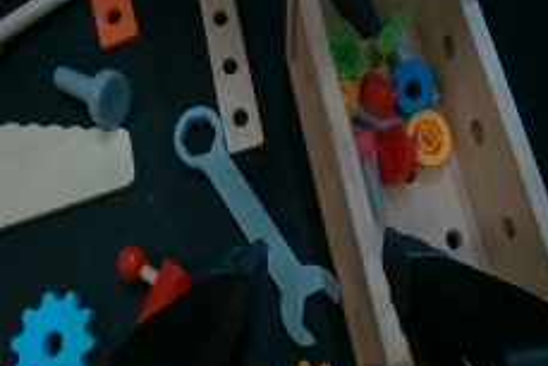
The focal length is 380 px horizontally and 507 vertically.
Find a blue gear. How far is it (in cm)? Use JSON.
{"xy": [61, 321], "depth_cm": 22.9}
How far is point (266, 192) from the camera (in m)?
0.261
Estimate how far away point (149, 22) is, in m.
0.286
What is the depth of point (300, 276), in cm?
24.7
